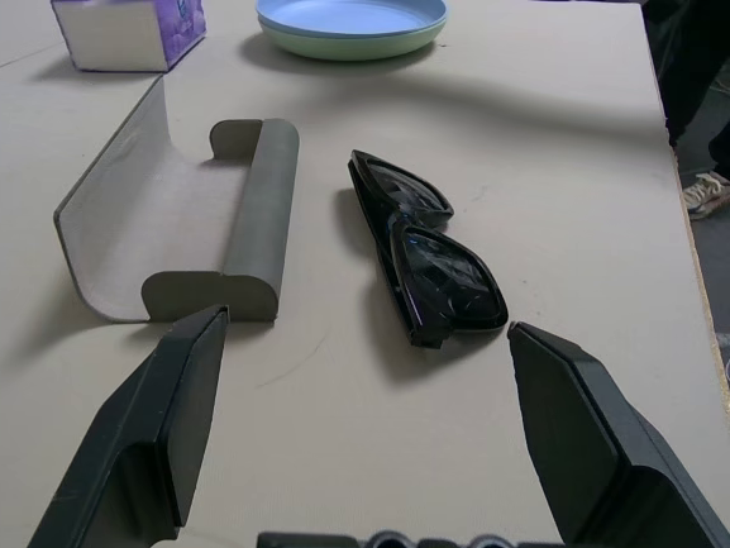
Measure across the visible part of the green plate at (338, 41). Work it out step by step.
Actual size ≈ 15.2 cm
Endpoints: (274, 42), (433, 40)
Apparent size = √((433 − 274)² + (42 − 40)²) = 159 px
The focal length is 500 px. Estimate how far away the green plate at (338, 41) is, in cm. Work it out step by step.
Depth = focal length × actual size / apparent size = 500 × 15.2 / 159 = 47.8 cm
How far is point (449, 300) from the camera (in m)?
0.208
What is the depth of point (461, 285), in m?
0.216
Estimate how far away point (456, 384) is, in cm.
19.8
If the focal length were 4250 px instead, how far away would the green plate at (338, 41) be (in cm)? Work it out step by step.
Depth = focal length × actual size / apparent size = 4250 × 15.2 / 159 = 406.3 cm
